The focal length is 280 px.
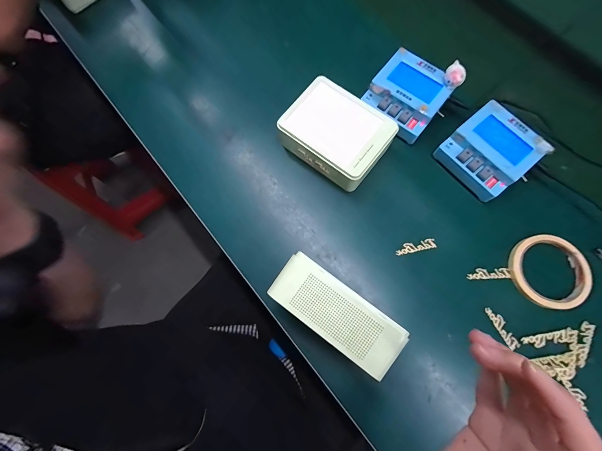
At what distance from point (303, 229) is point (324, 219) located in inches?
1.27

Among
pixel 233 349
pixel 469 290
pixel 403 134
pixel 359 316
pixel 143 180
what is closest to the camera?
pixel 359 316

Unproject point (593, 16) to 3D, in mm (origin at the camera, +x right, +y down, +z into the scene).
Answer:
(515, -369, 491)

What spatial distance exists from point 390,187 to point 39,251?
15.60 inches

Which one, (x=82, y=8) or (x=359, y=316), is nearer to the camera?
(x=359, y=316)

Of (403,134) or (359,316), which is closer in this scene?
(359,316)

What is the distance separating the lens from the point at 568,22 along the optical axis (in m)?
0.518

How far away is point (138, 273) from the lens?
123.8 centimetres

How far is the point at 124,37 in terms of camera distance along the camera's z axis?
0.519m

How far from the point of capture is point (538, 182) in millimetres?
416

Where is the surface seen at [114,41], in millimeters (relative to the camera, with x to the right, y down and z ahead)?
(-342, -337, 511)

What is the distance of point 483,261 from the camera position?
377mm

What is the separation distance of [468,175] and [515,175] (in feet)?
0.173

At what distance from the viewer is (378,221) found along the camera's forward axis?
15.80 inches

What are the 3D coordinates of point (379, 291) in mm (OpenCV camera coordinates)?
(106, 89, 376)

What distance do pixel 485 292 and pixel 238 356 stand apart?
15.87 inches

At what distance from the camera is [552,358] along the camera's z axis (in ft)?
1.127

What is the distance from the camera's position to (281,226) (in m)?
0.405

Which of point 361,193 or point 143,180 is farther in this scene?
point 143,180

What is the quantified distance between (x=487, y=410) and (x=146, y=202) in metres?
1.077

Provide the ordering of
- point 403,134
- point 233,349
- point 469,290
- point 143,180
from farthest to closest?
1. point 143,180
2. point 233,349
3. point 403,134
4. point 469,290

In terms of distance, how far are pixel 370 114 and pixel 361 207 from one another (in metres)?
0.127

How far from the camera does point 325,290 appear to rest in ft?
0.912
